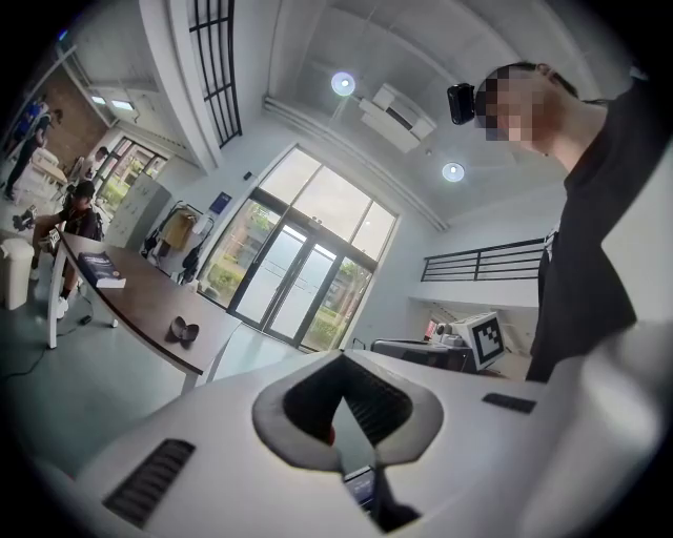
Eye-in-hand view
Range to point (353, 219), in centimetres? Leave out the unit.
404
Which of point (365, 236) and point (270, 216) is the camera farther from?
point (365, 236)
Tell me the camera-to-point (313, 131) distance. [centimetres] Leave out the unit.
323
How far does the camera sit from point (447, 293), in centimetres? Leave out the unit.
323
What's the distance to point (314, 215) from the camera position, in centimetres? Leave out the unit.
369
